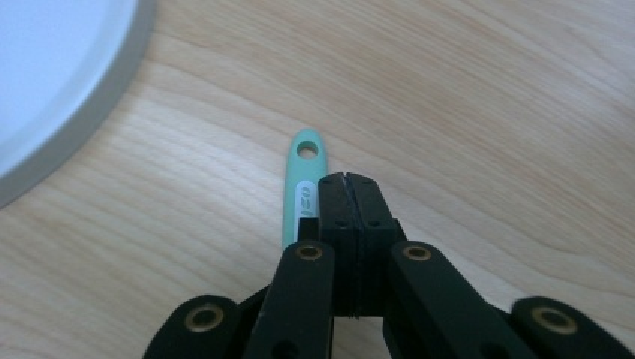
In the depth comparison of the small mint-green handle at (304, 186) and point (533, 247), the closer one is the small mint-green handle at (304, 186).
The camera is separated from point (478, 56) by 139 mm.
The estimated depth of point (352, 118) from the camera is 128 mm.
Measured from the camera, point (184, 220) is 114 mm away.
